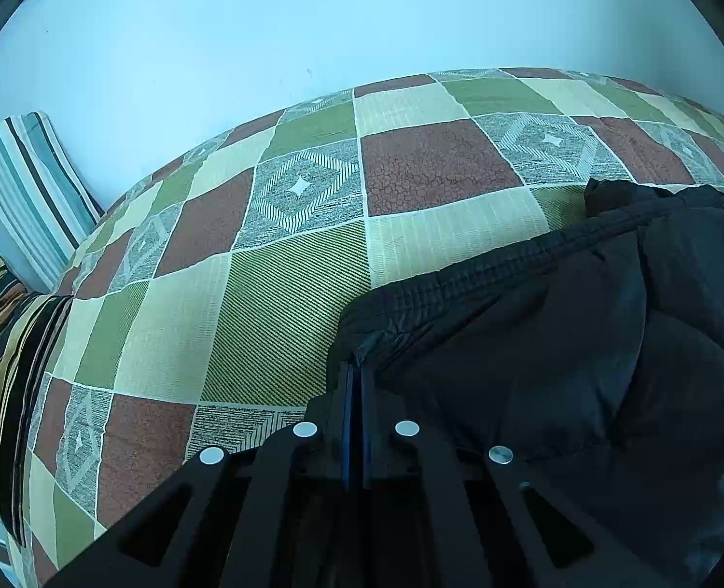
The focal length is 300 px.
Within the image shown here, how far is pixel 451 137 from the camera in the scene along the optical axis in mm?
196

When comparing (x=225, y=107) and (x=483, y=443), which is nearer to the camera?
(x=483, y=443)

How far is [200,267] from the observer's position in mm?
195

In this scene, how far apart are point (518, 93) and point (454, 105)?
81 millimetres

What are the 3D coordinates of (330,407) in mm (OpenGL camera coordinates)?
(-10, -35, -87)

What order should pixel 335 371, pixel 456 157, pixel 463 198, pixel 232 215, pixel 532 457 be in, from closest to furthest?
pixel 532 457 → pixel 335 371 → pixel 463 198 → pixel 456 157 → pixel 232 215

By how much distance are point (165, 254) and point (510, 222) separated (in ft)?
0.887

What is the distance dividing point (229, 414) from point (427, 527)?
0.109 meters

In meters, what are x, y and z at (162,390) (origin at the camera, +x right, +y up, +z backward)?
(-0.118, -0.057, -0.140)

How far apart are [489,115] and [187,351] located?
288 mm

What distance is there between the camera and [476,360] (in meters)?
0.104

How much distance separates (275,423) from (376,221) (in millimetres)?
117

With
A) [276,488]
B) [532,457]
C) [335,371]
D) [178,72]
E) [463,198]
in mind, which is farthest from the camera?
[178,72]

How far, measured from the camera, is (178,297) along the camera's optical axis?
183mm

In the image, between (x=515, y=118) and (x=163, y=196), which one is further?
(x=163, y=196)

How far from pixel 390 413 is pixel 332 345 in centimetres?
4.6

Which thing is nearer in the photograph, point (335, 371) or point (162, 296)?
point (335, 371)

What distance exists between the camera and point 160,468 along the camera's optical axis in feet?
0.360

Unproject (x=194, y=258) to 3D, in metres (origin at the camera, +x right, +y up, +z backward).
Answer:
(-0.130, 0.028, -0.204)

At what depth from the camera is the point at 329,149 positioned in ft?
0.759

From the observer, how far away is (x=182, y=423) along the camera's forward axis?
0.124m

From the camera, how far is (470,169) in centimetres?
16.9

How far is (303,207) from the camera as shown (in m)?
0.193
